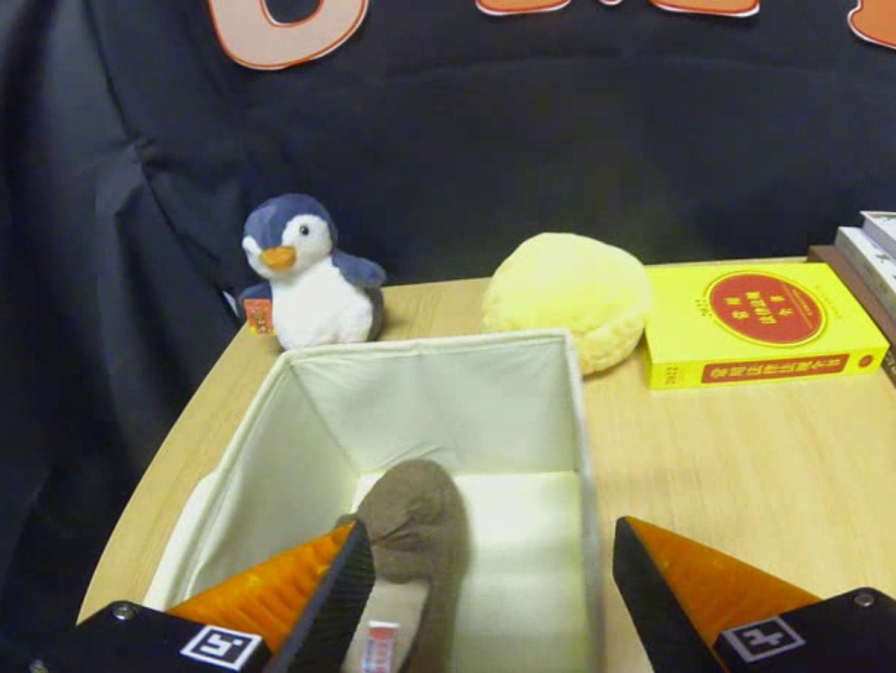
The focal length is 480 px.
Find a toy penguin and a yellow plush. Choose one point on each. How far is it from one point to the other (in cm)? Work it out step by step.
Toy penguin: pixel (326, 284), depth ≈ 50.0 cm
Yellow plush: pixel (567, 284), depth ≈ 40.9 cm
Gap in the image plane ≈ 24.7 cm
Depth gap = 50.0 - 40.9 = 9.1 cm
Straight-line distance = √(gap in the image plane² + depth gap²) = √(24.7² + 9.1²) = 26.3 cm
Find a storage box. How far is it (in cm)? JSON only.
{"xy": [462, 401], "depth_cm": 32.9}
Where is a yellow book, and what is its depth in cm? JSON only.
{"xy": [754, 321], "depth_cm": 44.3}
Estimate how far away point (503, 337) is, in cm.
28.9
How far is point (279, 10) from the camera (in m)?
0.47
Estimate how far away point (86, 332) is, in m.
0.64
